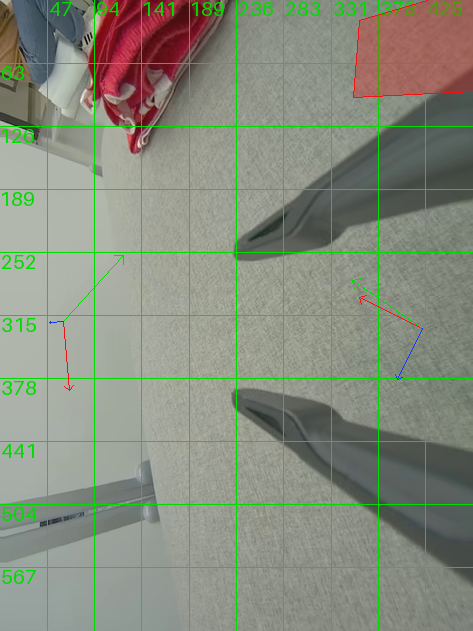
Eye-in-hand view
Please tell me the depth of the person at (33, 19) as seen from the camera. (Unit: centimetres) Approx. 200 centimeters.
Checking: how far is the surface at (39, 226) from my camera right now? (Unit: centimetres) Approx. 78 centimeters.
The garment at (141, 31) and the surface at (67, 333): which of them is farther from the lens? The surface at (67, 333).
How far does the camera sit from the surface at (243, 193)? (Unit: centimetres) Approx. 22 centimeters.
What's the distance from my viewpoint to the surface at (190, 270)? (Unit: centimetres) Approx. 26 centimeters.
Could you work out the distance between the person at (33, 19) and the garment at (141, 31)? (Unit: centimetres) Approx. 271 centimeters.
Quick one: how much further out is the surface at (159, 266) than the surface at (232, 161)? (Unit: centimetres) Approx. 7 centimeters.
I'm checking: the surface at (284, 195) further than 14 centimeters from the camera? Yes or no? Yes.
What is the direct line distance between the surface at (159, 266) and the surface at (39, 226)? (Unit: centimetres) Approx. 66 centimeters.
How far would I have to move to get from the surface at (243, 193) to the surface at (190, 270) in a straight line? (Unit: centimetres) Approx. 7 centimeters.
